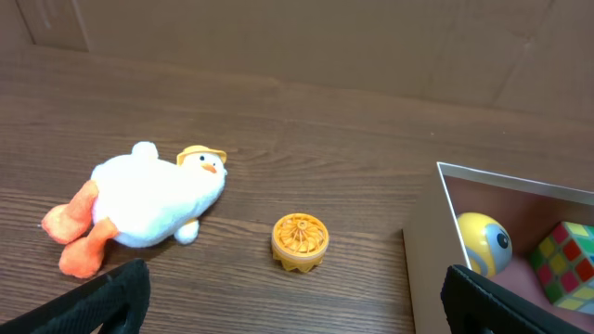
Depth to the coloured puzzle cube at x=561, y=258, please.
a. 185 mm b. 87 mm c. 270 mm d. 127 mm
c. 270 mm
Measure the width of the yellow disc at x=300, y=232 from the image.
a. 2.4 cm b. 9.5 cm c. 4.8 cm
c. 4.8 cm
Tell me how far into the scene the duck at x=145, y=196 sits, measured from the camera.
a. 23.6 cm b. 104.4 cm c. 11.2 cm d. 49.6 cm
a. 23.6 cm
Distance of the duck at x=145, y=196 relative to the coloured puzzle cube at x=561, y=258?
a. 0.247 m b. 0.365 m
b. 0.365 m
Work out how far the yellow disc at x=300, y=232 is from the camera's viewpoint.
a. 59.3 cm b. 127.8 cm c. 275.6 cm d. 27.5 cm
d. 27.5 cm
